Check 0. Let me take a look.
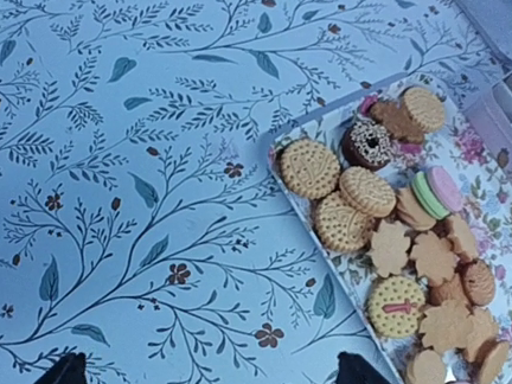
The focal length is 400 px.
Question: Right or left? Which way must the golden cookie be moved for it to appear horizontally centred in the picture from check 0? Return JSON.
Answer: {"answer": "left"}

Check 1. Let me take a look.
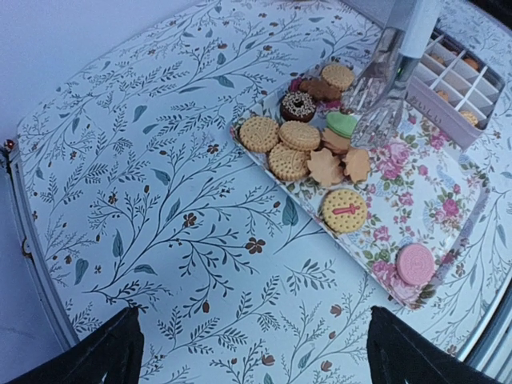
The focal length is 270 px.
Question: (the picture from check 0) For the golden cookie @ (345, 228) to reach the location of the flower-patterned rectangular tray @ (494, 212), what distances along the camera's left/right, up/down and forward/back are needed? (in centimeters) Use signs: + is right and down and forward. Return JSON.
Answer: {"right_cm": 16.9, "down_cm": -0.3, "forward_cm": 3.2}

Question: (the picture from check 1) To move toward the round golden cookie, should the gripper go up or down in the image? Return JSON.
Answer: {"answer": "up"}

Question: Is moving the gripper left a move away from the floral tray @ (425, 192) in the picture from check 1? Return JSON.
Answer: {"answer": true}

